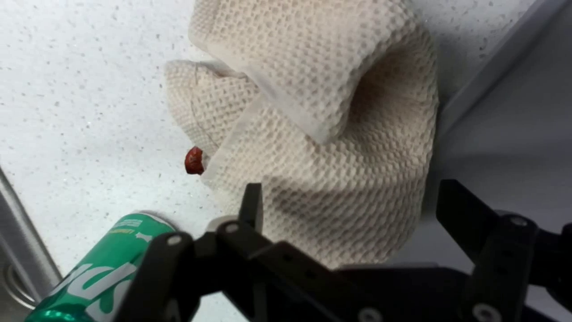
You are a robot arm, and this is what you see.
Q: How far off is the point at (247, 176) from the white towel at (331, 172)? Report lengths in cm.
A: approx 4.8 cm
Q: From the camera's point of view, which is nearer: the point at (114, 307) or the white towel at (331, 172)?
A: The closer one is the white towel at (331, 172).
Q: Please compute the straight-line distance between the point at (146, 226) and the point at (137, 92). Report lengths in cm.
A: About 9.8 cm.
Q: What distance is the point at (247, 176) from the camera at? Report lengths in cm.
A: About 17.9 cm.
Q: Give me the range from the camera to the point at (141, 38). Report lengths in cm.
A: Roughly 20.5 cm from the viewpoint.
